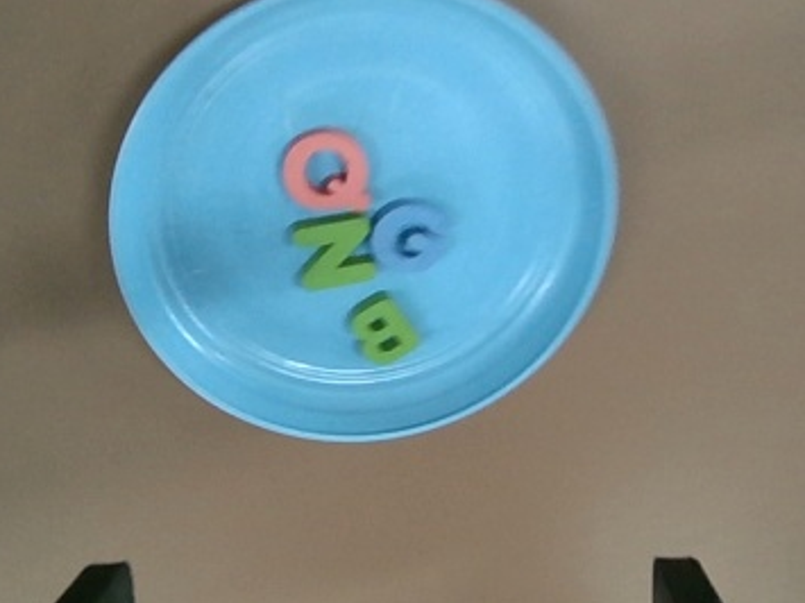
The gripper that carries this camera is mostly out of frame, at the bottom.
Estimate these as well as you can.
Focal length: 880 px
The distance between the lens and the blue plate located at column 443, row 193 is 36.4 cm.
Measured in the wrist cam image, the blue plate's vertical distance from the end effector's aim line is 6.1 cm up.
Centering the tool tip on the blue plate calls for a sideways translation of 0.9 cm to the right.
